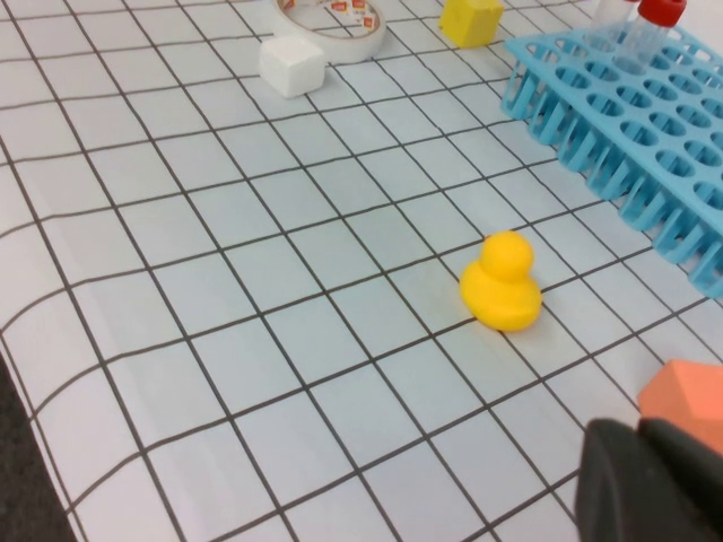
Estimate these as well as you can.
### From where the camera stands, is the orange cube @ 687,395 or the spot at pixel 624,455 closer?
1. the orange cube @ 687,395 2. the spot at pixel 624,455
2. the spot at pixel 624,455

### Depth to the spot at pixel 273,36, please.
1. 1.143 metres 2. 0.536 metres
2. 0.536 metres

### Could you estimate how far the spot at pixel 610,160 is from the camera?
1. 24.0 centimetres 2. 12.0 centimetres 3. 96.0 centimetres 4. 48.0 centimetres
4. 48.0 centimetres

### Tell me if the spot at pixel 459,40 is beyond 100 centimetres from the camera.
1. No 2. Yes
1. No

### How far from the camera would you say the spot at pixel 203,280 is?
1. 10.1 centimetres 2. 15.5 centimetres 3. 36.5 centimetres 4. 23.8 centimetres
3. 36.5 centimetres

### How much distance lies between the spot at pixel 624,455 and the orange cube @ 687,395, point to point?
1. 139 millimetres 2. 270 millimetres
2. 270 millimetres

